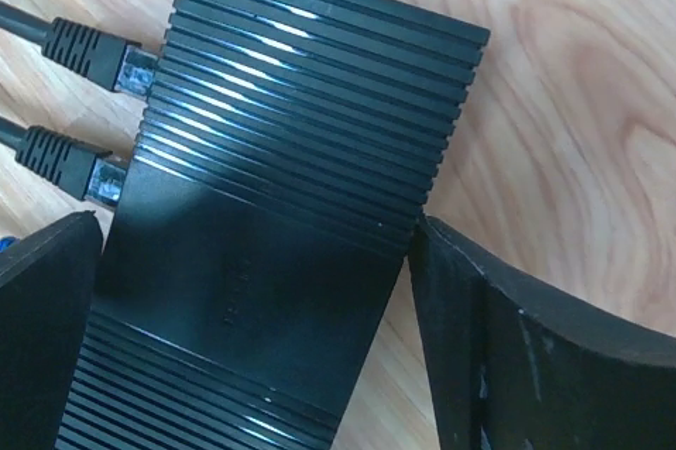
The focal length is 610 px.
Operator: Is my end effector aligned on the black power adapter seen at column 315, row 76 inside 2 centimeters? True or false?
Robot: false
